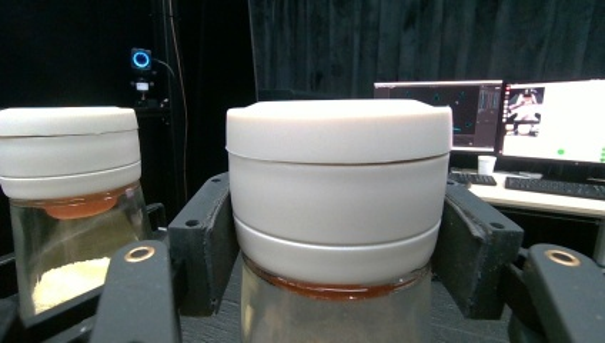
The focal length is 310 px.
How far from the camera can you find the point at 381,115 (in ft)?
0.21

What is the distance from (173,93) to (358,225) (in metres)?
1.28

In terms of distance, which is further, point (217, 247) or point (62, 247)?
point (62, 247)

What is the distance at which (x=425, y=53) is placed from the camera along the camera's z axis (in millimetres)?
2033

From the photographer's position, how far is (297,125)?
0.06 meters

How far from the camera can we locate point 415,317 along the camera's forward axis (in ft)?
0.26

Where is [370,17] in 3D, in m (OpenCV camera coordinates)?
(0.477, -1.072, 2.162)

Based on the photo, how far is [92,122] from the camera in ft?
0.38

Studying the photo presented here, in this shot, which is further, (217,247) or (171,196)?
(171,196)

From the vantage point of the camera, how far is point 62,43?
0.95m

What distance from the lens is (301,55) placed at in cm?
244.1

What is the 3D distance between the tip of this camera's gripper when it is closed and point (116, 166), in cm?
8.7

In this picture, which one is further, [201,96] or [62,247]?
[201,96]

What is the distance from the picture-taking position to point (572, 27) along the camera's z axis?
5.478ft

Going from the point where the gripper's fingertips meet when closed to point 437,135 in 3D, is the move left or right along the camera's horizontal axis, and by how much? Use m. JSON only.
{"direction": "right", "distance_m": 0.021}

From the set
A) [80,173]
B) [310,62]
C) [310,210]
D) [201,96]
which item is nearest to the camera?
[310,210]

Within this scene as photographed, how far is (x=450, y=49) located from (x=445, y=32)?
0.370ft

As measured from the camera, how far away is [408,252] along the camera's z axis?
73mm

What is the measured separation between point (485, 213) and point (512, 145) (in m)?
1.98

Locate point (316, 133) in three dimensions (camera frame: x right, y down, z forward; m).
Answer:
(0.003, -0.008, 0.063)

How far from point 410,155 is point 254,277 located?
49 mm

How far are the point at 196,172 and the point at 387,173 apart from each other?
1306 mm

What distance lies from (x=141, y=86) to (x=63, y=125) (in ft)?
4.03

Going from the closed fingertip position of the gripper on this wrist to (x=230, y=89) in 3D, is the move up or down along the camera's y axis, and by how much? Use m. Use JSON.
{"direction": "up", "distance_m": 0.332}

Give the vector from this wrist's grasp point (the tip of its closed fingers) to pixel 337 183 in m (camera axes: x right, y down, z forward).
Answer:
(-0.001, -0.004, -0.047)

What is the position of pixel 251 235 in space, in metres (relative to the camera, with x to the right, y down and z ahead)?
(-0.012, 0.016, 0.076)

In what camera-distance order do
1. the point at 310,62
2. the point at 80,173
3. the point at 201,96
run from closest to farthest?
the point at 80,173, the point at 201,96, the point at 310,62
